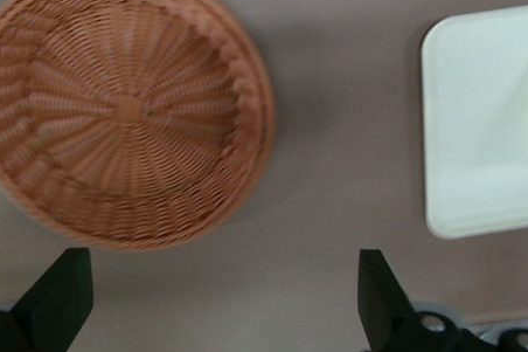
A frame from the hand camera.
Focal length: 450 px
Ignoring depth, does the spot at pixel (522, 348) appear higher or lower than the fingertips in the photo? lower
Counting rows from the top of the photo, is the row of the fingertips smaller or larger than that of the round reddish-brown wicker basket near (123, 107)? larger
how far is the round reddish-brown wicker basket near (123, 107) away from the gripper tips 34.5 centimeters
